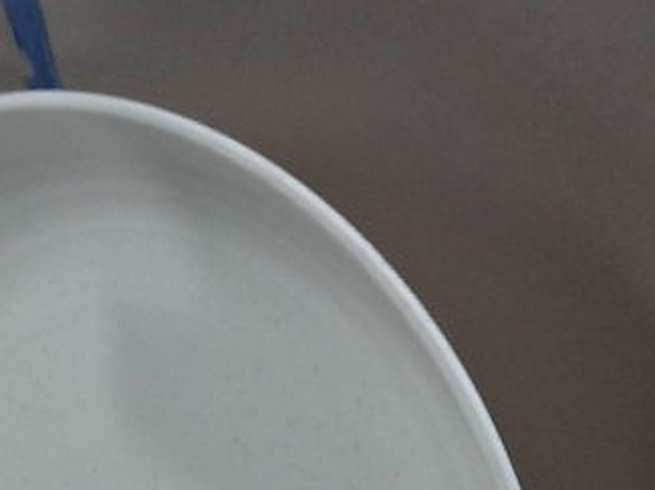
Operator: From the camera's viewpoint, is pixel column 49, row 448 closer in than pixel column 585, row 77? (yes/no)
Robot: No
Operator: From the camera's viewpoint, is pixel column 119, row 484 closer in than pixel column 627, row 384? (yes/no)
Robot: No
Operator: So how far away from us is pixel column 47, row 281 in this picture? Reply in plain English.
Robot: About 9.0 in.
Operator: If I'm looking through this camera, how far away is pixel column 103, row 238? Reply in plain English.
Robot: The depth is 8.7 in.
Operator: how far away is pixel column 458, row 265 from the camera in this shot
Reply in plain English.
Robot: Pixel column 458, row 265 sits about 8.0 in away.
